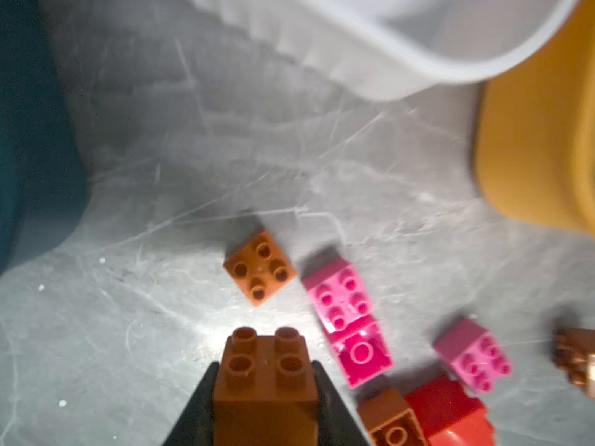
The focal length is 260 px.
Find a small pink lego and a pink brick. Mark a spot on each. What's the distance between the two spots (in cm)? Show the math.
Small pink lego: at (468, 348), depth ≈ 16.6 cm
Pink brick: at (358, 344), depth ≈ 15.6 cm
Difference in the image plane ≈ 7.6 cm
Depth difference = 16.6 - 15.6 = 1.0 cm
Total distance = √(difference in the image plane² + depth difference²) = √(7.6² + 1.0²) = 7.7 cm
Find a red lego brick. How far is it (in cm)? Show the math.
Location: (457, 430)
Opposite edges: (422, 432), (485, 406)
Size in the image = √((485 - 422)² + (432 - 406)²) = 68 px
Actual size ≈ 4.1 cm
Depth = focal length · actual size / size in the image = 260 · 4.1 / 68 = 15.7 cm
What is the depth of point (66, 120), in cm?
13.6
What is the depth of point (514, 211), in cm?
15.6
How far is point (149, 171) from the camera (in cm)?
15.2
